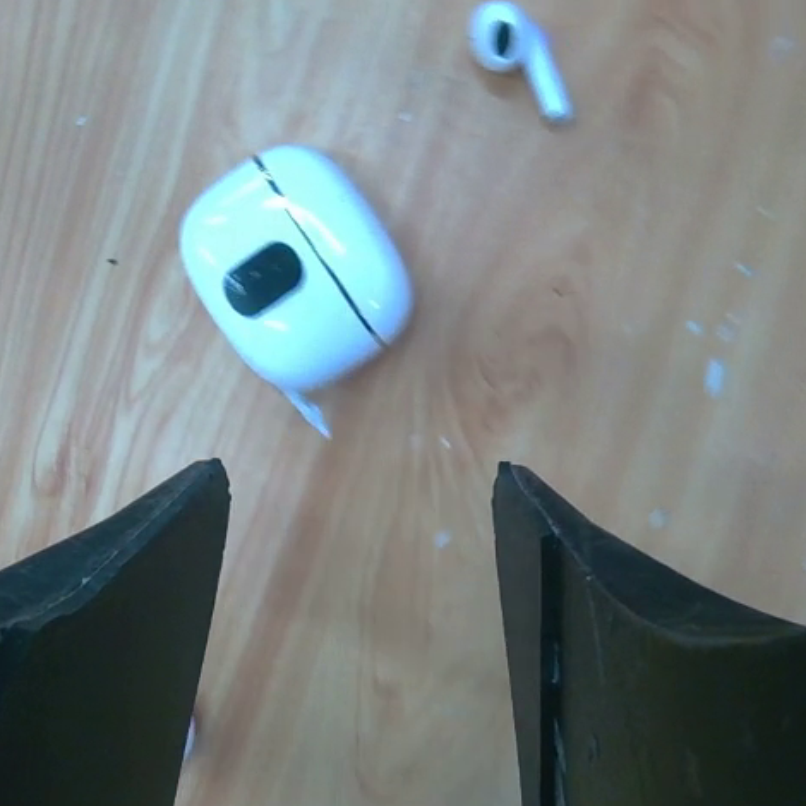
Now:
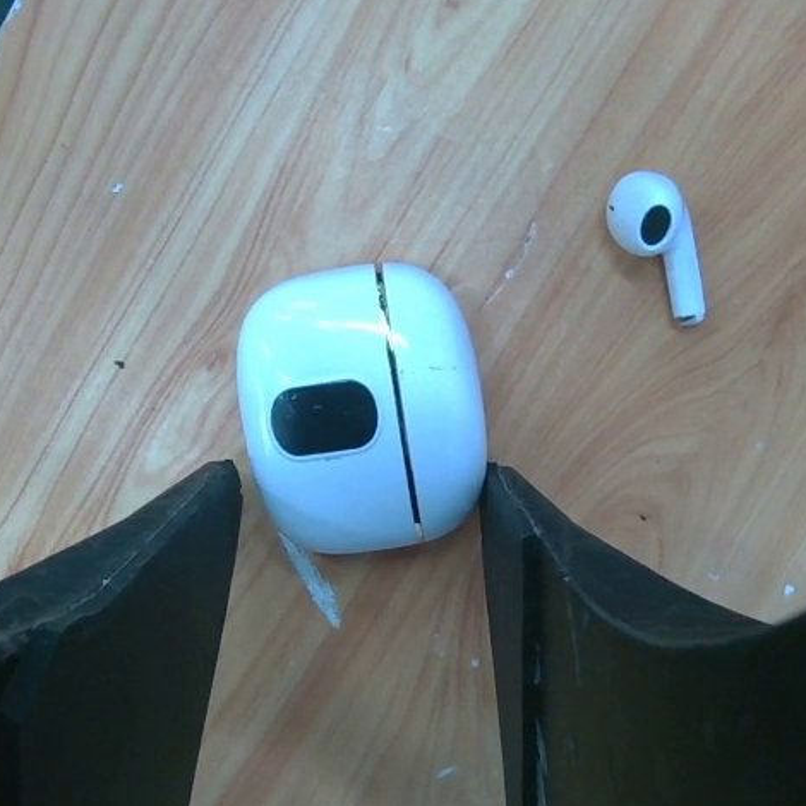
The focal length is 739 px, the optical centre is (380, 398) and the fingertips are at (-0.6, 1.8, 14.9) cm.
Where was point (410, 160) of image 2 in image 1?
[307, 43]
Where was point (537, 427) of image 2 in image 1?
[456, 234]
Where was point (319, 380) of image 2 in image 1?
[249, 253]
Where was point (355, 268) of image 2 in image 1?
[262, 154]
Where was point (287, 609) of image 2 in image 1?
[286, 426]
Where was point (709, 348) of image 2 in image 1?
[581, 140]
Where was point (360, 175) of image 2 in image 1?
[269, 65]
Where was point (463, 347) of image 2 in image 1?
[355, 195]
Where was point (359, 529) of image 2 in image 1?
[325, 358]
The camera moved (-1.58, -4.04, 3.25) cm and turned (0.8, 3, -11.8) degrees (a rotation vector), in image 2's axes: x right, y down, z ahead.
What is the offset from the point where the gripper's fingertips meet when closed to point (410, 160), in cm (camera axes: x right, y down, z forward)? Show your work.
Same point in image 1: (307, 43)
Lens distortion: small
With the camera's turn undone = (307, 43) rotated by (-0.8, -3, 11.8) degrees = (342, 43)
Parallax in y = 43 - 160 = -117 px
Pixels from centre = 43 - 398 = -355 px
Depth = (focal length × move down - pixels from centre × move ahead) / parallax = (739 × (-4.04) - (-355) × 3.25) / (-117) = (-2985.56 - (-1153.75)) / (-117) = -1831.81 / (-117) = 15.7 cm
Right of the camera = (x - centre x) × depth / focal length = (410 - 380) × 15.7 / 739 = 0.6 cm
Down from the camera = (y - centre y) × depth / focal length = (160 - 398) × 15.7 / 739 = -5.1 cm
From the fingertips = (right, down, depth) - fingertips = (0.6, -5.1, 15.7) - (-0.6, 1.8, 14.9) = (1.2, -6.9, 0.8) cm
Between the fingers? no
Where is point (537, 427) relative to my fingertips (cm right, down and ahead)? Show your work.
Same point in image 1: (456, 234)
Lens distortion: small
With the camera's turn undone = (456, 234) rotated by (-0.8, -3, 11.8) degrees = (448, 260)
Parallax in y = 260 - 427 = -167 px
Pixels from centre = 260 - 398 = -138 px
Depth = (focal length × move down - pixels from centre × move ahead) / parallax = (739 × (-4.04) - (-138) × 3.25) / (-167) = (-2985.56 - (-448.5)) / (-167) = -2537.06 / (-167) = 15.2 cm
Right of the camera = (x - centre x) × depth / focal length = (537 - 380) × 15.2 / 739 = 3.2 cm
Down from the camera = (y - centre y) × depth / focal length = (427 - 398) × 15.2 / 739 = 0.6 cm
From the fingertips = (right, down, depth) - fingertips = (3.2, 0.6, 15.2) - (-0.6, 1.8, 14.9) = (3.8, -1.2, 0.3) cm
Between the fingers? maybe
